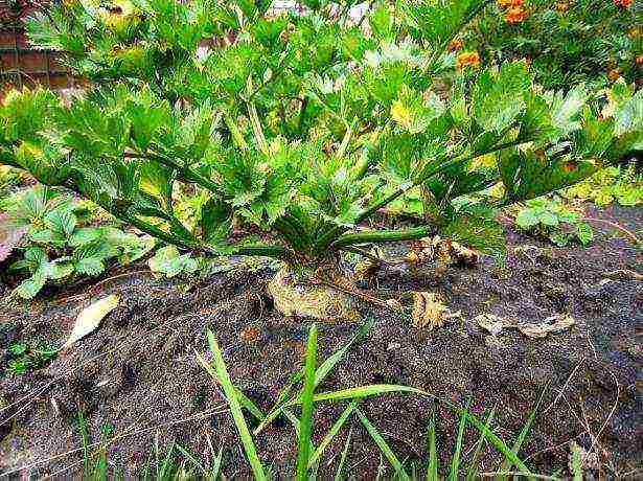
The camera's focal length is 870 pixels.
Please identify which of the grass blade seen at <318, 378> and the exposed root is nearest the camera. Reply in plain English. Checking the grass blade seen at <318, 378> against the exposed root, the one with less depth is the grass blade.
Estimate the thick green stalk seen at <382, 236>'s real width, not how big it looks in the image. Reply in plain English. To fit around the thick green stalk seen at <382, 236>, the fingers should spread 0.5 inches.
How far is the exposed root seen at <309, 299> located from the thick green stalk seen at <382, 236>? Reply in plain English. The direct distance between the exposed root seen at <309, 299> and the thick green stalk seen at <382, 236> works out to 6.0 inches.
Measure longest side of the exposed root. Reply in plain English. The length of the exposed root is about 4.4 inches.
Figure out the length of the dry fallen leaf seen at <523, 327>. Reply in plain English. Based on the photo, the length of the dry fallen leaf seen at <523, 327> is estimated at 4.7 inches.
